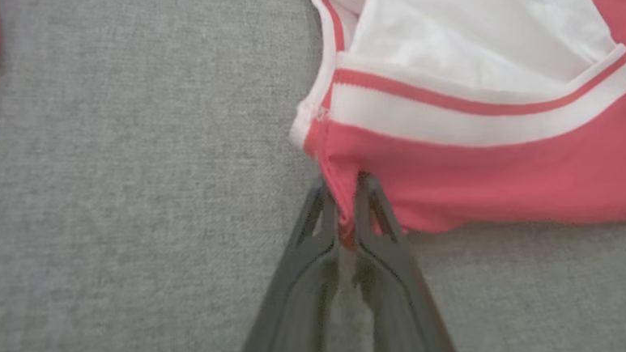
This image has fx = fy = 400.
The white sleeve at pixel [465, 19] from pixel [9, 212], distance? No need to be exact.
16 cm
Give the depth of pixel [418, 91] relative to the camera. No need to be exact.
10 cm
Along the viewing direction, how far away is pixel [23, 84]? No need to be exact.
12 cm
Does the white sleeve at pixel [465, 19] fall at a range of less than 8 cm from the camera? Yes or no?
No
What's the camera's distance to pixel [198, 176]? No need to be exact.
12 cm
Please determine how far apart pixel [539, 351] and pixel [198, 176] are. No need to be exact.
11 cm
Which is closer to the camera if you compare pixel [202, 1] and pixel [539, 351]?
Pixel [539, 351]
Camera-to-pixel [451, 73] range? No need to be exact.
11 cm
